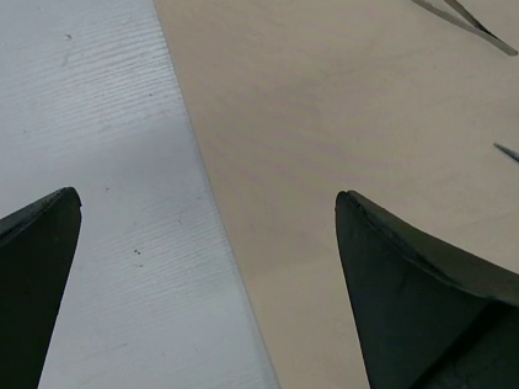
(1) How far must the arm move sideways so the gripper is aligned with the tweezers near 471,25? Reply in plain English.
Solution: The lateral shift required before the jaws line up with the tweezers near 471,25 is 189mm to the right.
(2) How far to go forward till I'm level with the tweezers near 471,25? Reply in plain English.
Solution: Along the gripper's pointing direction, the tweezers near 471,25 lies ahead of the fingertips by 222mm.
